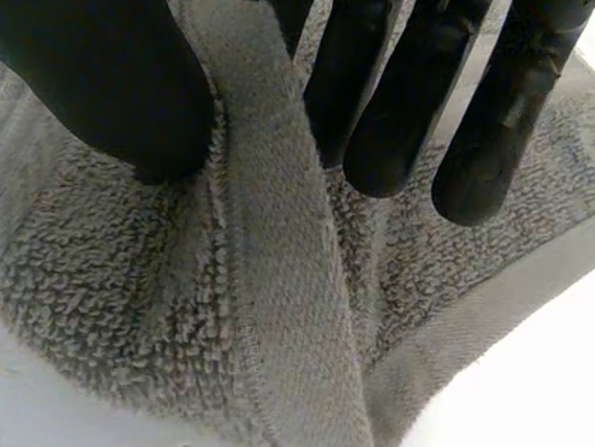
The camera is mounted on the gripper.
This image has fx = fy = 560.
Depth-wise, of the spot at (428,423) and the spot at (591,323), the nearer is the spot at (428,423).
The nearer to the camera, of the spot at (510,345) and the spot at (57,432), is the spot at (57,432).
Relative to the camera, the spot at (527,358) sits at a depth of 17.4 cm.
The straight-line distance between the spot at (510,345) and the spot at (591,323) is 4.3 cm.
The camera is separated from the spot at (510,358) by 17.1 cm.
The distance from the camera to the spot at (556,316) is 18.8 cm.
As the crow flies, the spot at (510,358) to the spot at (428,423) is 3.8 cm.
